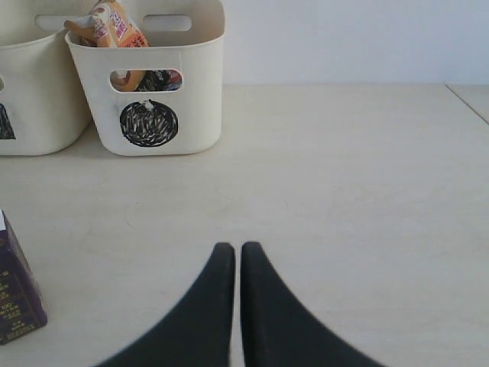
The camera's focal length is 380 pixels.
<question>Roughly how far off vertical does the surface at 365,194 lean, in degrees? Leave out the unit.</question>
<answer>90</answer>
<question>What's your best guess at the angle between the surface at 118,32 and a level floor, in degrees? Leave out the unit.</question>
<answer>69</answer>
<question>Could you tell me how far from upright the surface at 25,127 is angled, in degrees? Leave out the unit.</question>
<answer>6</answer>
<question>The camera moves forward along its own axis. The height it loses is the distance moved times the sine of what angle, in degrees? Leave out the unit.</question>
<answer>38</answer>
